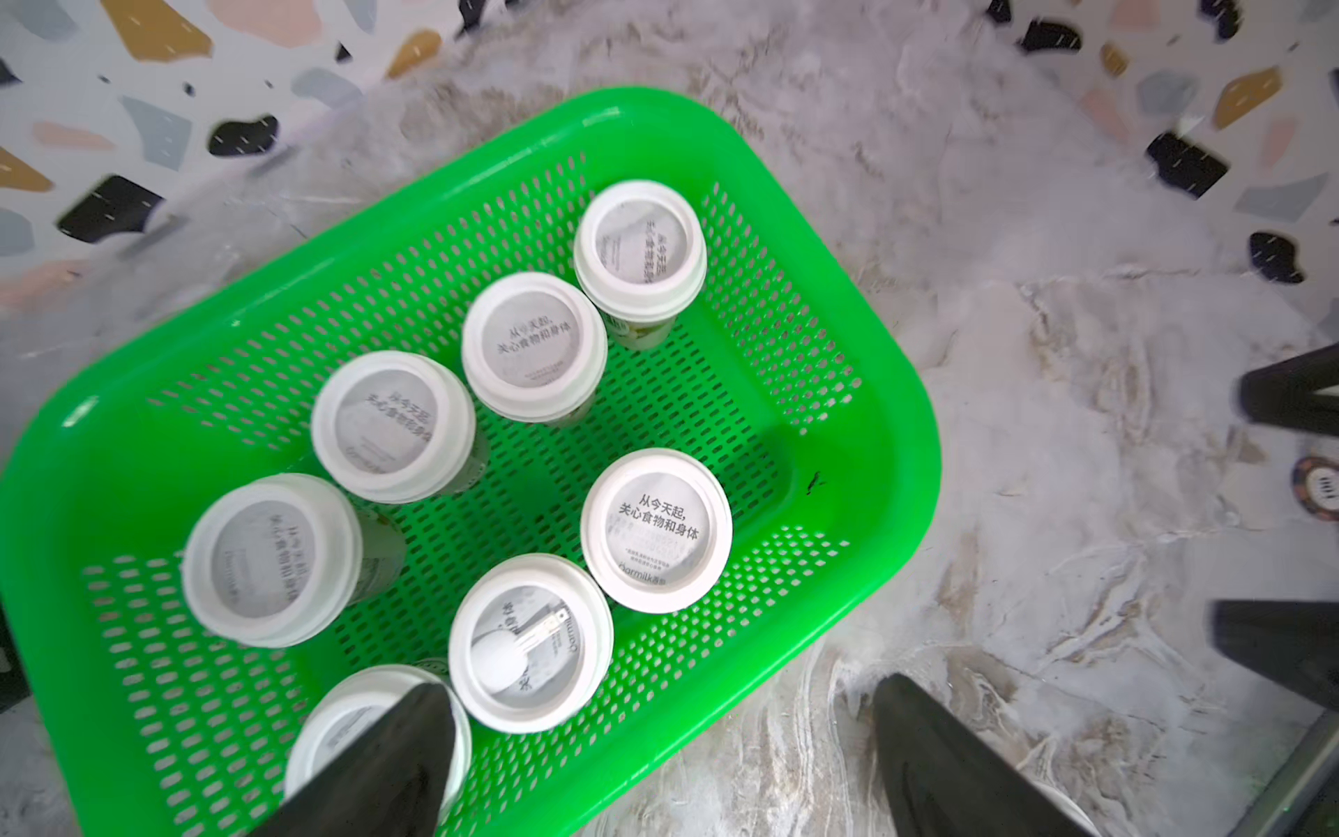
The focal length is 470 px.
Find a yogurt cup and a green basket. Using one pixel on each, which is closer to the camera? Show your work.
Yogurt cup: pixel (286, 553), depth ~ 20.6 cm
Green basket: pixel (778, 388), depth ~ 27.8 cm
Compare the depths: 20.6 < 27.8
Closer to the camera: yogurt cup
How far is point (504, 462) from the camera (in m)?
0.292
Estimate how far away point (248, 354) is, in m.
0.224
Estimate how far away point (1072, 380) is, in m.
0.320
